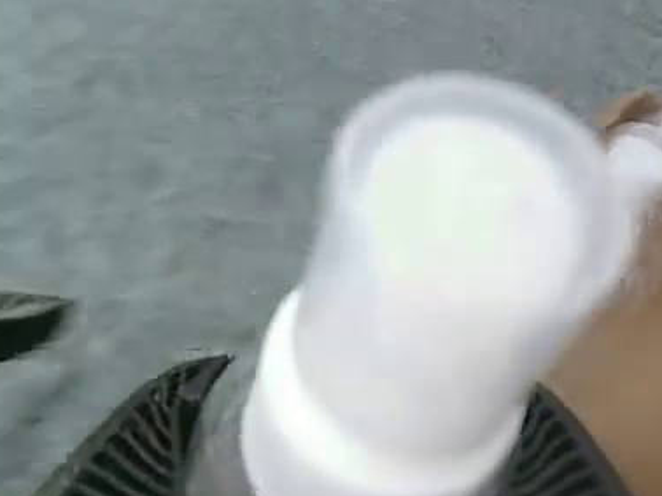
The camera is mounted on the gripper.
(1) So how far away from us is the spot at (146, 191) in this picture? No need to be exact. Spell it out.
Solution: Three hundred sixty-four millimetres.
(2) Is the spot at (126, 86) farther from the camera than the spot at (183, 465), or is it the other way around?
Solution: The spot at (126, 86).
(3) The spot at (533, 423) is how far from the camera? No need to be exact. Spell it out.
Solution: One hundred ten millimetres.
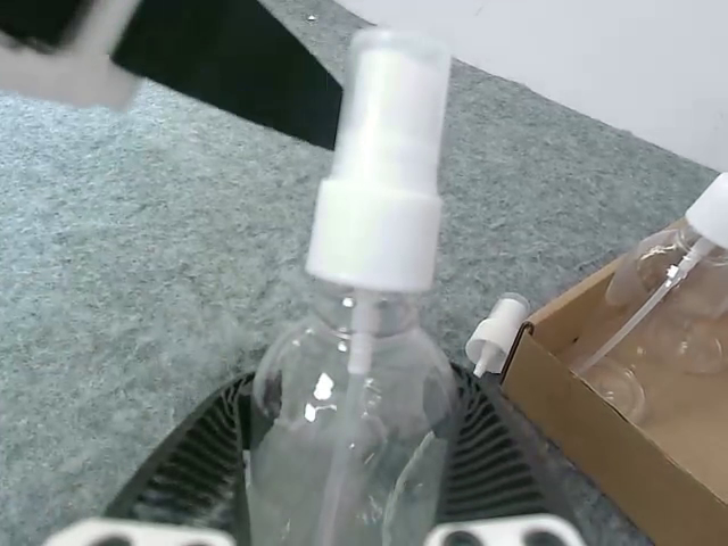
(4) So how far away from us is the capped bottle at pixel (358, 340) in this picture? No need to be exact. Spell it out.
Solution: One hundred two millimetres.
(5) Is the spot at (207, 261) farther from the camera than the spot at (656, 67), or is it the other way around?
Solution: The spot at (656, 67).
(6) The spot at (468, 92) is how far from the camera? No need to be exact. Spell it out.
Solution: Five hundred forty-two millimetres.
